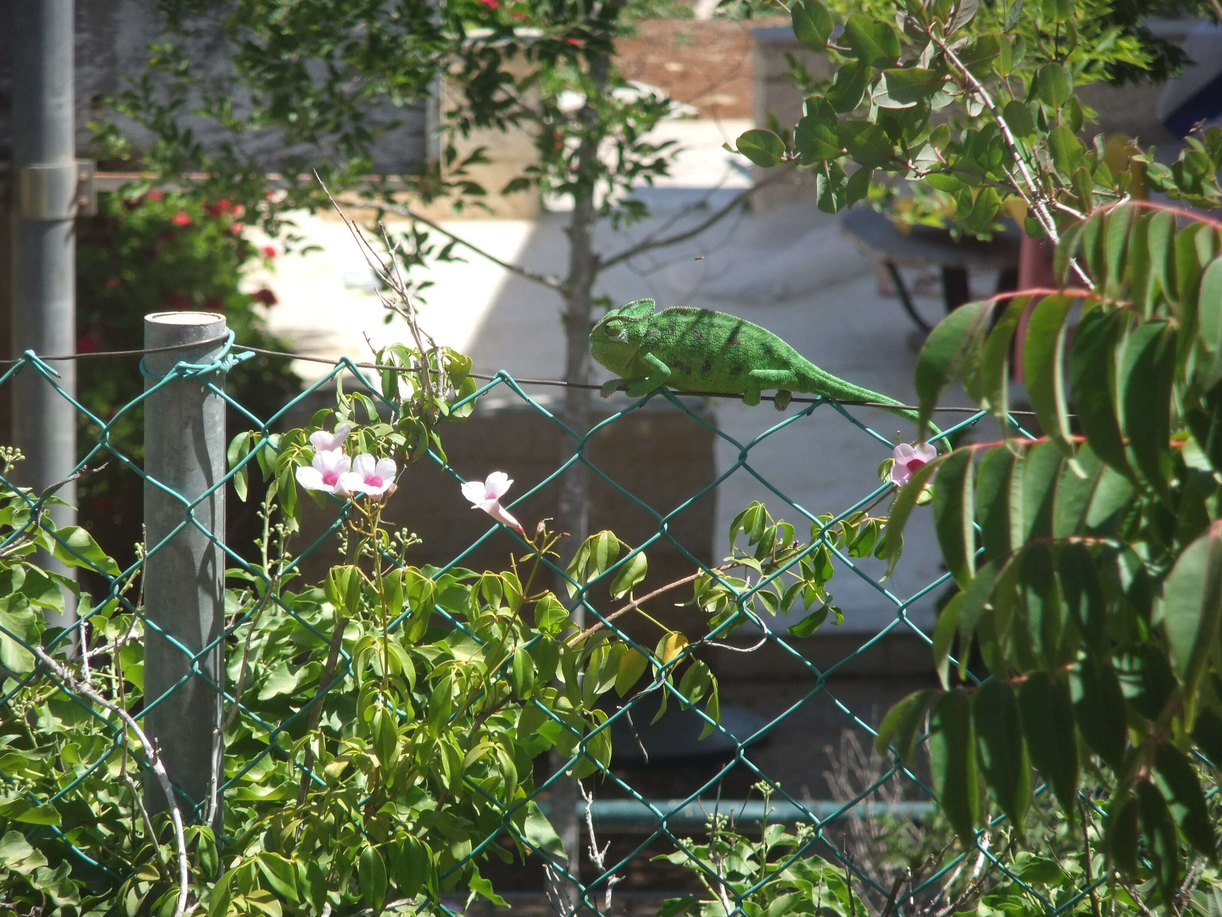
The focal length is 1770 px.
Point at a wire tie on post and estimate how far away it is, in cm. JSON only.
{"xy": [202, 368], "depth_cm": 93.3}
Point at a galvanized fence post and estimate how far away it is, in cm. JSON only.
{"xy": [183, 554], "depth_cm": 94.4}
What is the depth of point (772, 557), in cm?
97.7
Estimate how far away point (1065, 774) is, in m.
0.760
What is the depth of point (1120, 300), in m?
0.761
